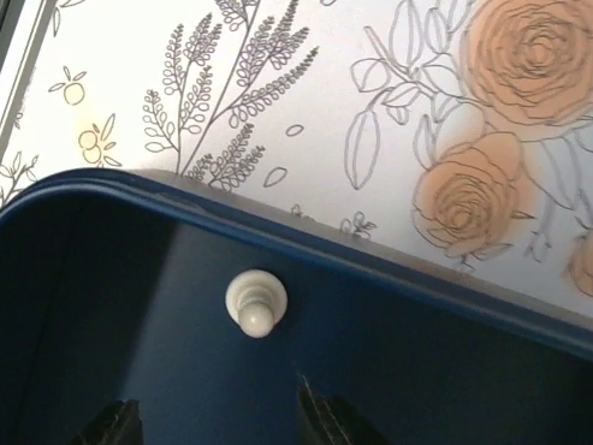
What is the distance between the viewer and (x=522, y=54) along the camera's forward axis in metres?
0.141

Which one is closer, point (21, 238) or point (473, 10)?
point (21, 238)

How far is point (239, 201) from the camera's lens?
0.137 metres

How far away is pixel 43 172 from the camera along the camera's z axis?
0.134 metres

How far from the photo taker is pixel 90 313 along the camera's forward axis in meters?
0.135

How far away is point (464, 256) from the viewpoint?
0.145 meters

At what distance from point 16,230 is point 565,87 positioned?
13.5 cm

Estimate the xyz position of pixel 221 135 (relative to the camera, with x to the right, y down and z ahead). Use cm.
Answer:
(-2.0, -2.3, 13.7)

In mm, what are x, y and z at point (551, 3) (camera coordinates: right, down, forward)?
(62, -54, 141)

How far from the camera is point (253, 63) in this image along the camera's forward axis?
13.6cm

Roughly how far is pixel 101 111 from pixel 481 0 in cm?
10.1

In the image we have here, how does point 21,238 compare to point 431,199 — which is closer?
point 21,238

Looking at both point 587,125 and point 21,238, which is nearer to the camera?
point 21,238

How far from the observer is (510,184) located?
0.473 ft

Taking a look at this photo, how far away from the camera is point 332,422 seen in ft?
0.270

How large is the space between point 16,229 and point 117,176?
0.020m

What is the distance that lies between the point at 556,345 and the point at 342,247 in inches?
1.43

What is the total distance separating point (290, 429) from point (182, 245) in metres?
0.060

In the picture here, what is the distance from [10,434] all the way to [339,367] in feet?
0.310

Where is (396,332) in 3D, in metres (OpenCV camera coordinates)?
(0.026, 0.030, 0.144)

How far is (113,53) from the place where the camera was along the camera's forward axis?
0.133 m
